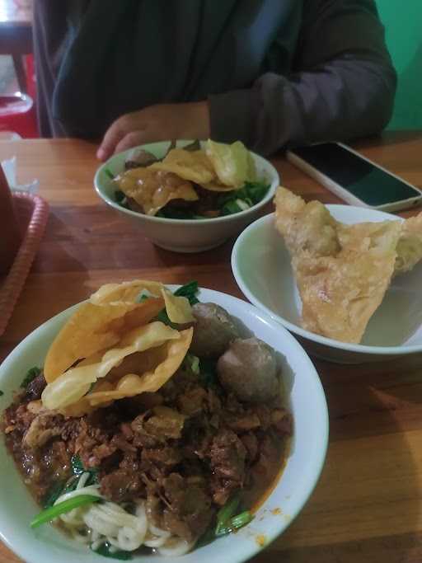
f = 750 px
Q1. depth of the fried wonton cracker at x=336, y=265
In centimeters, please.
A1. The fried wonton cracker at x=336, y=265 sits about 52.5 centimeters away.

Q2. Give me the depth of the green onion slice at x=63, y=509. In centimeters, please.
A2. It's 40.2 centimeters away.

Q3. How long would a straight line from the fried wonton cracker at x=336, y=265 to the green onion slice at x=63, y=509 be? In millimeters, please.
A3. Roughly 245 millimeters.

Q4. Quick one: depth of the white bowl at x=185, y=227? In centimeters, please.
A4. It's about 57.1 centimeters away.

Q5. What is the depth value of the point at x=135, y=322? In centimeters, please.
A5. Around 44.4 centimeters.

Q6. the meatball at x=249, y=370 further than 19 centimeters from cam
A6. Yes.

